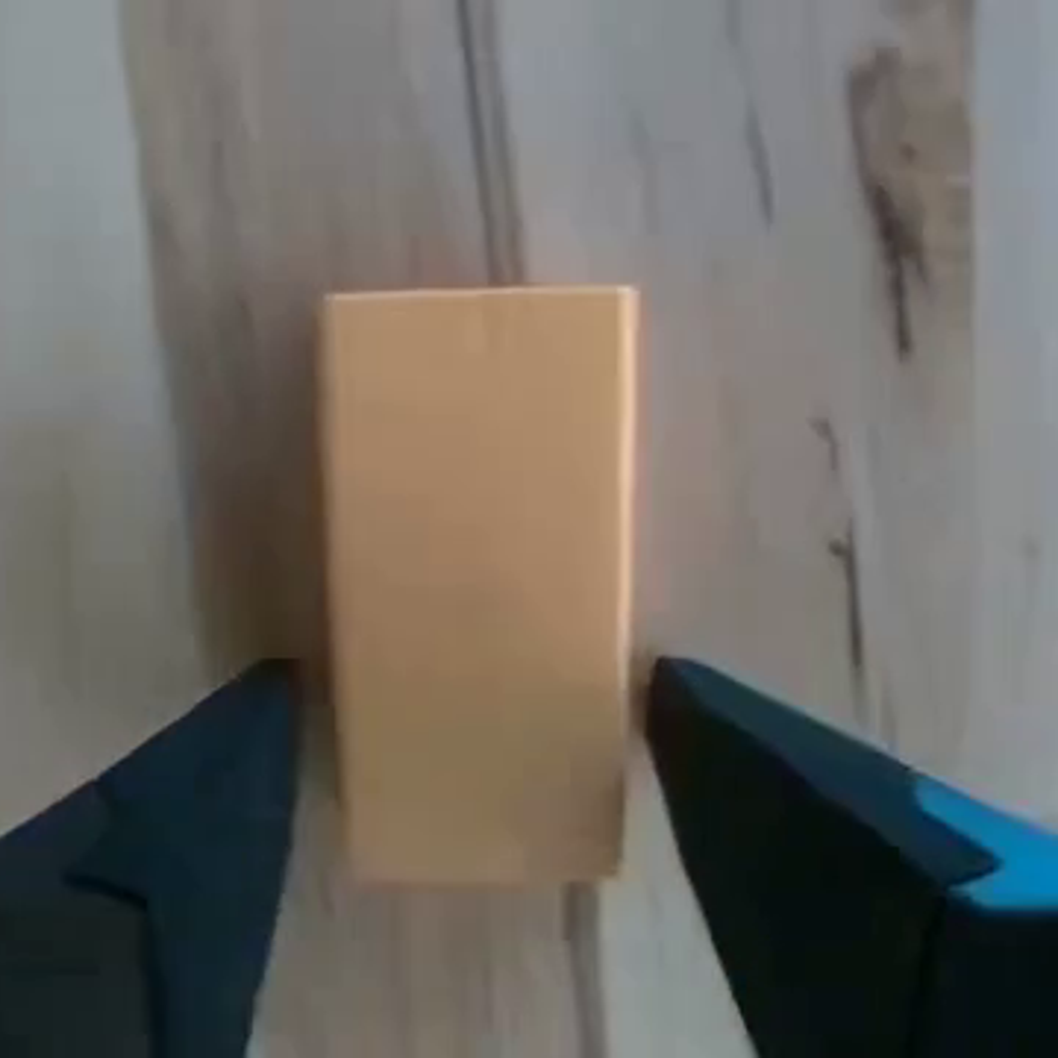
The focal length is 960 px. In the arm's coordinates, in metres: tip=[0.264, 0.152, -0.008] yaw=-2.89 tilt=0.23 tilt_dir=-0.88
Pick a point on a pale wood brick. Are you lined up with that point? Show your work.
Pale wood brick: pixel (477, 559)
Where the gripper would land: (492, 696)
Error right in the picture: about -0.002 m
Error up in the picture: about 0.018 m
Picture right, in the arm's axes = (cos(yaw), sin(yaw)) = (cos(-2.89), sin(-2.89)) = (-0.969, -0.249)
Picture up, in the arm's axes = (-sin(yaw), cos(yaw)) = (0.249, -0.969)
Move = error right * picture right + error up * picture up = -0.002 * (-0.969, -0.249) + 0.018 * (0.249, -0.969) = (0.006, -0.017) m
New position = tip + move = (0.264, 0.152) + (0.006, -0.017) = (0.270, 0.135) m
Distance to move = sqrt(0.006^2 + (-0.017)^2) = 0.018 m
Lined up (within 0.02 m)? 0.018 < 0.02, so yes
